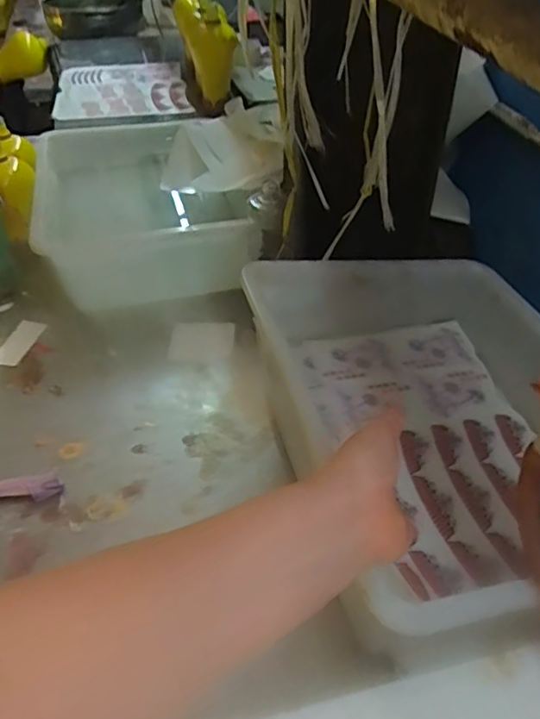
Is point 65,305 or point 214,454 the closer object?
point 214,454

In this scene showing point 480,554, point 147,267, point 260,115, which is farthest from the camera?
point 260,115

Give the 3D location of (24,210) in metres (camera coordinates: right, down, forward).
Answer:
(-0.476, -0.289, 1.115)

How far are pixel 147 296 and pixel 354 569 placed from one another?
28.92 inches

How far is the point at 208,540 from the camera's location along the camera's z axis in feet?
1.059

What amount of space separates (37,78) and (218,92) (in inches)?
20.70

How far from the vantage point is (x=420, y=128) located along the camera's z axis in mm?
776

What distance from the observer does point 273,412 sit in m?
0.791

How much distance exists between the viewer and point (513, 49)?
0.315m

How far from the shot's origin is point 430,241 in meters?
0.994

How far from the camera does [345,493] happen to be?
0.359 metres

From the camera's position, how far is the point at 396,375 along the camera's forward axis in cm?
78.3

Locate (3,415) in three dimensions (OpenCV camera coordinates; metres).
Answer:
(-0.379, 0.080, 0.815)

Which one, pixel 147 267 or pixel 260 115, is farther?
pixel 260 115

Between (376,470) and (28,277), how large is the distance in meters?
0.859

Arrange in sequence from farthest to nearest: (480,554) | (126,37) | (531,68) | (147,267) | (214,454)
1. (126,37)
2. (147,267)
3. (214,454)
4. (480,554)
5. (531,68)

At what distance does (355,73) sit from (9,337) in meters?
0.668

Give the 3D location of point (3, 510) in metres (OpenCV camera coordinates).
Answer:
(-0.320, 0.182, 0.689)

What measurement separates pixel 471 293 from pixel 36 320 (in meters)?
0.700

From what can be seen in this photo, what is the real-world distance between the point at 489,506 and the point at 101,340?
0.617 m

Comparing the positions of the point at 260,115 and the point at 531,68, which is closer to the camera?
the point at 531,68

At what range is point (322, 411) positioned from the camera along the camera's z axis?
2.397 ft

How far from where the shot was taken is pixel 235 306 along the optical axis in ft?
3.241
